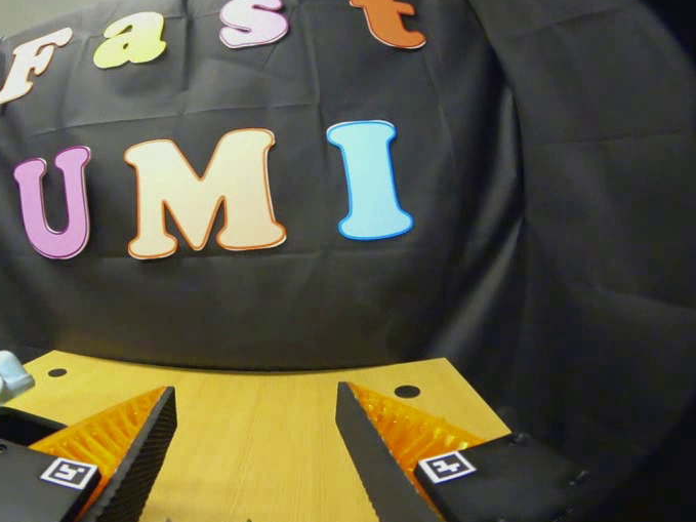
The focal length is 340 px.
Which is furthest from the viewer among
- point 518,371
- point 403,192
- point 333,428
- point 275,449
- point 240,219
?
point 518,371

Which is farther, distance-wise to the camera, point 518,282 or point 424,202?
point 518,282

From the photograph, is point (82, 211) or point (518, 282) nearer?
point (82, 211)

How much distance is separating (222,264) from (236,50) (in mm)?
632

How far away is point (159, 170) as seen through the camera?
0.627 m

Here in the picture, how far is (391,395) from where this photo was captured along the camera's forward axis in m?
0.659

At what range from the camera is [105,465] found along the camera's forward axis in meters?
0.064

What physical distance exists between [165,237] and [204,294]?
0.175 metres

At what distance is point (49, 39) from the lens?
0.479 meters

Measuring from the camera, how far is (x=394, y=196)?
75.4cm

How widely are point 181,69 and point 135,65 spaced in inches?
5.67

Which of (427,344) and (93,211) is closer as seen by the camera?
(93,211)

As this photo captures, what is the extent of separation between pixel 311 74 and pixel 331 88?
0.222 feet

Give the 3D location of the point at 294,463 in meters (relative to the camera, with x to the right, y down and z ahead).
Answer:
(-0.057, 0.373, 0.435)

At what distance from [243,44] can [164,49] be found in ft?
0.725

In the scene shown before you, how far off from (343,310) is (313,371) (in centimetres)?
19.2

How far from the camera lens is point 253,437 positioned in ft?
1.617

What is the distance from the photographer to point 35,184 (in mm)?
534

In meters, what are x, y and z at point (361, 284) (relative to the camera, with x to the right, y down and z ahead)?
(0.032, 0.061, 0.757)

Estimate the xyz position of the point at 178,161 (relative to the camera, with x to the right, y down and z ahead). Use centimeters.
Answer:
(-37.3, -25.9, 63.6)

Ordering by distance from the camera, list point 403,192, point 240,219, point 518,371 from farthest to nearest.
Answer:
1. point 518,371
2. point 403,192
3. point 240,219

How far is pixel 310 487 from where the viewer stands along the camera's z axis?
37.9 cm

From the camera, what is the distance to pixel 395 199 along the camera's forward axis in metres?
0.755
